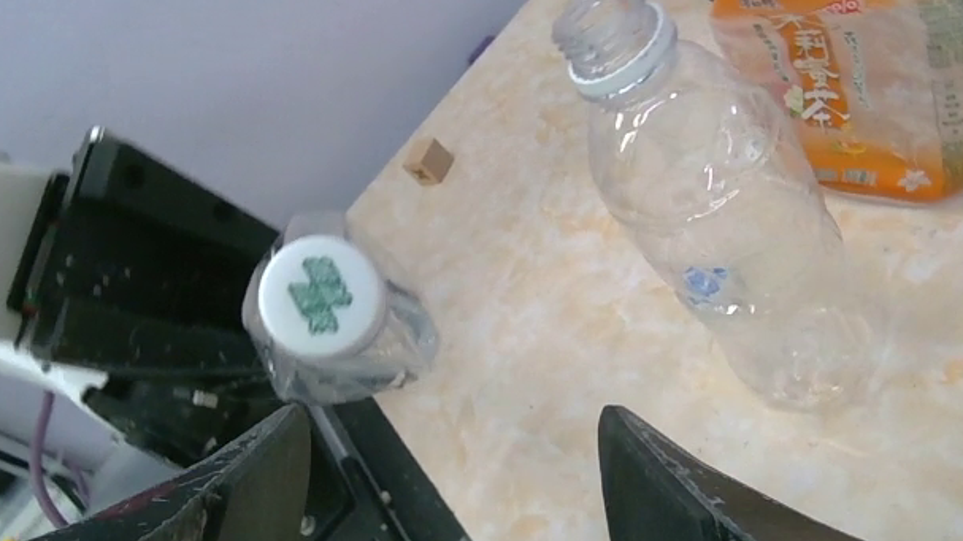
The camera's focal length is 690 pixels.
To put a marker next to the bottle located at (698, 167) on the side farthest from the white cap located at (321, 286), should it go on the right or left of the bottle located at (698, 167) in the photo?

right

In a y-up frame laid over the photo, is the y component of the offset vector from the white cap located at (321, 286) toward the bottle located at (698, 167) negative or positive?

positive

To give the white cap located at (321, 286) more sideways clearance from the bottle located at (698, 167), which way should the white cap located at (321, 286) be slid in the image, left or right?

left

